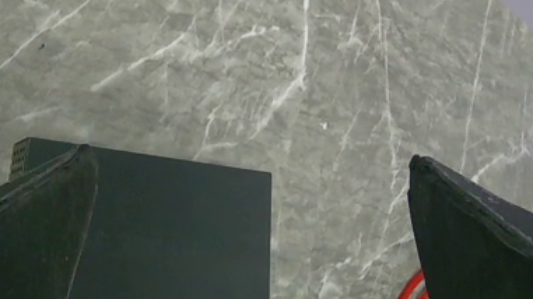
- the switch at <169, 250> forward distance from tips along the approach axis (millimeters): 48
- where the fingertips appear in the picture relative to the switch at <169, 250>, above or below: above
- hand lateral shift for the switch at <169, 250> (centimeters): 5.2 to the left
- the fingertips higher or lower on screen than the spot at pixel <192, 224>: higher
